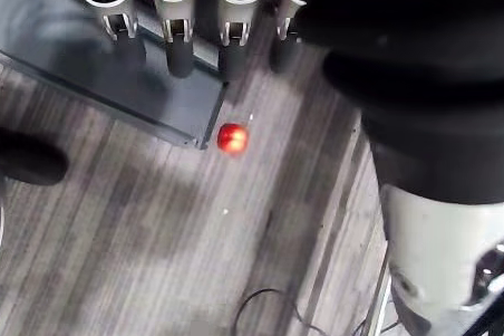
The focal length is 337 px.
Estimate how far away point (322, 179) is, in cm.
82.4
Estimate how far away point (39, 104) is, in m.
0.551
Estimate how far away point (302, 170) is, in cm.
79.5
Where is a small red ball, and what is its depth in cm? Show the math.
Location: (232, 139)
Endpoints: (216, 139), (249, 139)
Apparent size = 249 - 216 = 33 px
True size ≈ 6.4 cm
Depth = focal length * true size / apparent size = 337 * 6.4 / 33 = 65.4 cm
